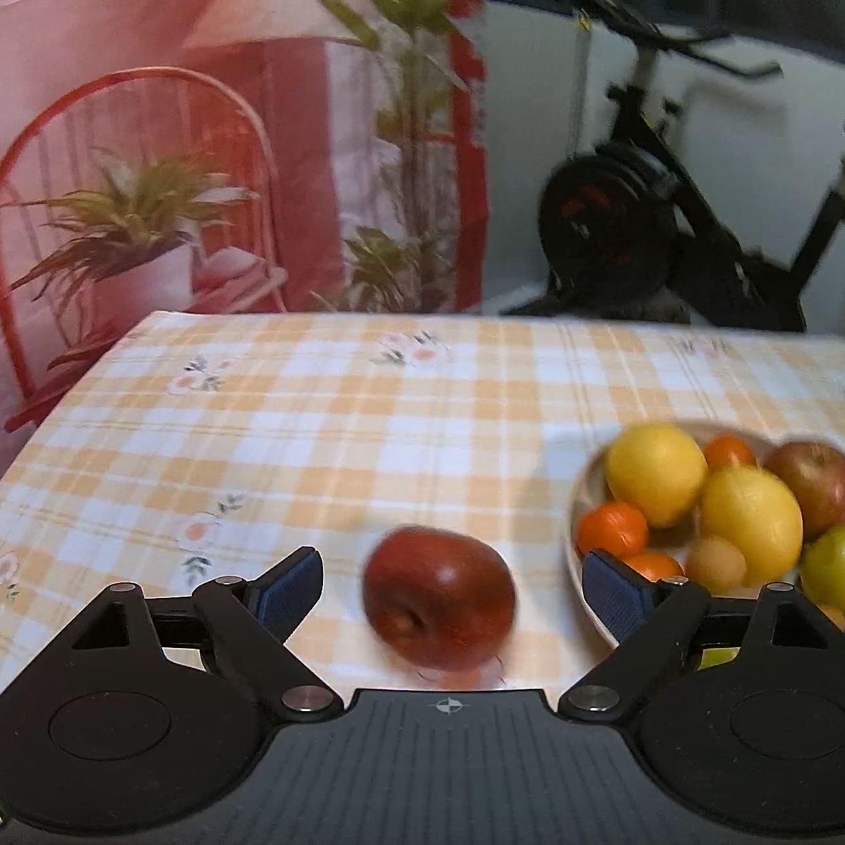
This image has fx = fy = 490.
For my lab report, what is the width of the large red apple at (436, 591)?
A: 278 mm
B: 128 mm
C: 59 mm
C

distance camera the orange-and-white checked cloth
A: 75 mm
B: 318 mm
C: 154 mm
B

